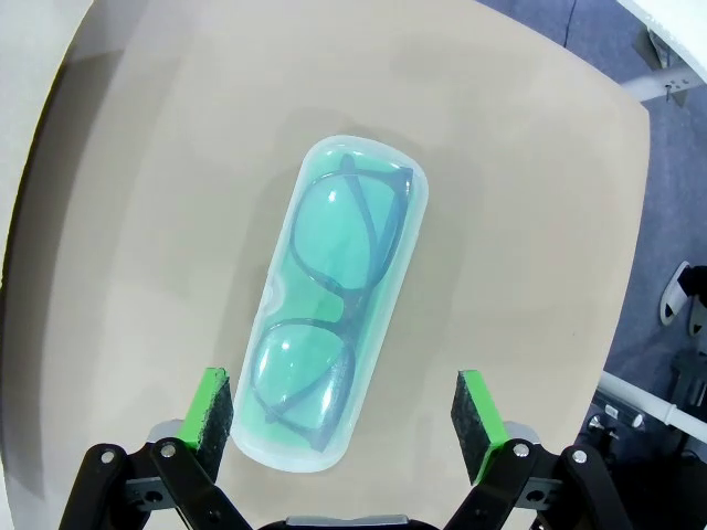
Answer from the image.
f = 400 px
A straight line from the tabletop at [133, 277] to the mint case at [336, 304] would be eleven centimetres long.
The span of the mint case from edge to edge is seven centimetres.
